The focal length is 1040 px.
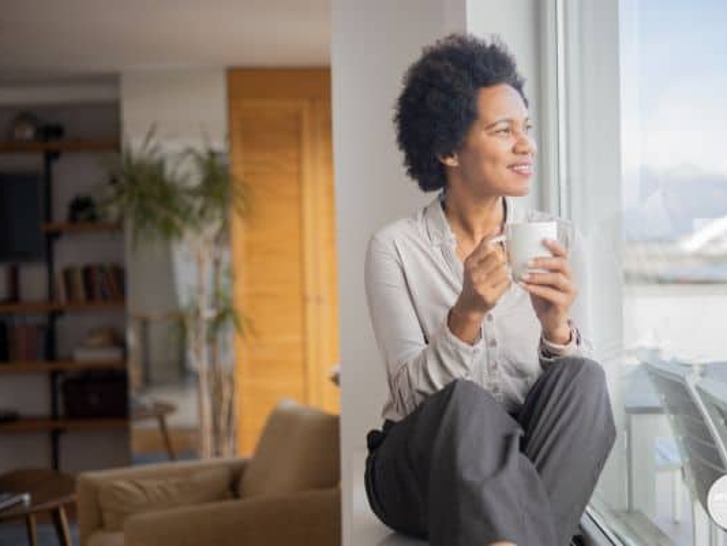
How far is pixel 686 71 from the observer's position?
4.76ft

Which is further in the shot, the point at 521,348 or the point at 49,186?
the point at 49,186

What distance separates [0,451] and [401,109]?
232 inches

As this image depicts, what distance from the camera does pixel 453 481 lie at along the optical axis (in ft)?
4.75

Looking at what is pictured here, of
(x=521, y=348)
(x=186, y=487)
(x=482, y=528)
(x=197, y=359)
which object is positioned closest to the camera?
(x=482, y=528)

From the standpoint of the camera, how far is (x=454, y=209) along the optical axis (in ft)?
6.02

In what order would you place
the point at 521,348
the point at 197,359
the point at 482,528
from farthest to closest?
the point at 197,359
the point at 521,348
the point at 482,528

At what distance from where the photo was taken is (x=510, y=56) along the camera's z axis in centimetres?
178

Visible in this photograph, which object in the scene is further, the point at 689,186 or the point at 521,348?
the point at 521,348

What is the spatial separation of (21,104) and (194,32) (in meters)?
2.06

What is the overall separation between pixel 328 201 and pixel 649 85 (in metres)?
4.80

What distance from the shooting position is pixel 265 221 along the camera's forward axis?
6.35 metres

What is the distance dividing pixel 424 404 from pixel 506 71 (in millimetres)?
582

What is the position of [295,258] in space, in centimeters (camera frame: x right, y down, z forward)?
(-42, -9, 639)

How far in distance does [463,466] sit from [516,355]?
0.36 meters

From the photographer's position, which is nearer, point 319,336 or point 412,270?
point 412,270

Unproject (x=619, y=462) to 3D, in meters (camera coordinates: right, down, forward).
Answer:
(0.49, 0.36, 1.99)

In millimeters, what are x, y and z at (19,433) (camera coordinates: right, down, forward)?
(-2301, 1073, 7011)

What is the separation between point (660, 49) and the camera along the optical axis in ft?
5.19

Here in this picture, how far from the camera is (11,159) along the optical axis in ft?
22.5

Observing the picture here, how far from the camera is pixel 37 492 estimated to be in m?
4.49

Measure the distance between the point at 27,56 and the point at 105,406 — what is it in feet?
7.27

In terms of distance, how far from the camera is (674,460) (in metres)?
1.64
